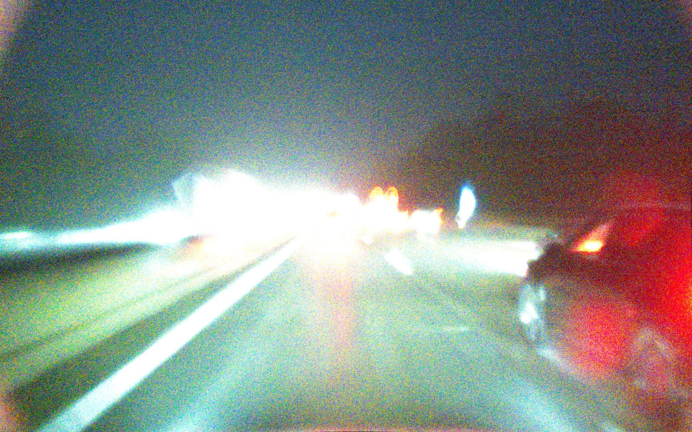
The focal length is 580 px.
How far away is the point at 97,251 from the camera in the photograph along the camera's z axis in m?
12.3

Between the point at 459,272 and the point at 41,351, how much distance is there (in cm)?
1141

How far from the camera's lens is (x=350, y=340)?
721 cm

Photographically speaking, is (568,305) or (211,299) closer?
(568,305)

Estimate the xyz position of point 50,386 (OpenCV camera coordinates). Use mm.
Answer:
(-2768, 1528, 5360)

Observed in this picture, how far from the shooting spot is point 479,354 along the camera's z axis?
6468 millimetres

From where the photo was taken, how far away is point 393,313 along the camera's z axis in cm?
914

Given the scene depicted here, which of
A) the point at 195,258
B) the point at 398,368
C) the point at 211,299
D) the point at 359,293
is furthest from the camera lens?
the point at 195,258

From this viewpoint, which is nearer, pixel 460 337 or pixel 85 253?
pixel 460 337

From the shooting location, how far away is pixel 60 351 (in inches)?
228

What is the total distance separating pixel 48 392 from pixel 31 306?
36.8 inches

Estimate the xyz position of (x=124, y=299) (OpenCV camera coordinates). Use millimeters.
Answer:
(-3056, 1123, 7840)

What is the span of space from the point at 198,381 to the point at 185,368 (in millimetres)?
363

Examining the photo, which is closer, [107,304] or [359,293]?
[107,304]

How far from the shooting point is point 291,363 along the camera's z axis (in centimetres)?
608

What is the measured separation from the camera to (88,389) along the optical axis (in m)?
5.08

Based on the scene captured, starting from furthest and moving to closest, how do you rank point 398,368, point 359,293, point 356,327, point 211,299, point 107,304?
point 359,293 → point 211,299 → point 356,327 → point 107,304 → point 398,368

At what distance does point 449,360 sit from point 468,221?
60.7 meters

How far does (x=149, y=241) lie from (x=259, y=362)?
1101 cm

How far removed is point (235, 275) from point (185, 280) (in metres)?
4.04

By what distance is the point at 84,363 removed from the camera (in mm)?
5958

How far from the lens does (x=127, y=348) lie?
662 cm

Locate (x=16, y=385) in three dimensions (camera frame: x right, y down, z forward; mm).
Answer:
(-2864, 1407, 4978)
